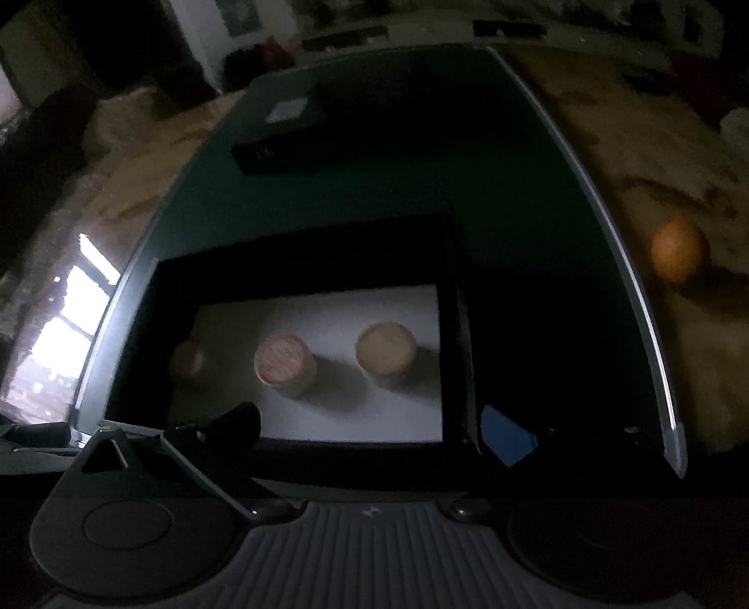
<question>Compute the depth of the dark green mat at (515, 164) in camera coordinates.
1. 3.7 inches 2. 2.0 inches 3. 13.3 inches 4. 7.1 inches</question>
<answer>3</answer>
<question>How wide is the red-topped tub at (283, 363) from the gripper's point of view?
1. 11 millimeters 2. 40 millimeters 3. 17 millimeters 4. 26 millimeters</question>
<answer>2</answer>
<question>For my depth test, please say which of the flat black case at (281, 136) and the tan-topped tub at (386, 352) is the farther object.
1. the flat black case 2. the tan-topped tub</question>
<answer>1</answer>
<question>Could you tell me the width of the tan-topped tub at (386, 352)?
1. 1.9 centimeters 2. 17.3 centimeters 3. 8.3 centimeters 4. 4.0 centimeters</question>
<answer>4</answer>
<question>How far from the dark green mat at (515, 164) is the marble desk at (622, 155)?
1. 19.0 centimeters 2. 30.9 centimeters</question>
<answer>1</answer>
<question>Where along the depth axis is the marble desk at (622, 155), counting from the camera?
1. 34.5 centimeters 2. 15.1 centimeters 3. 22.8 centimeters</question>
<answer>1</answer>
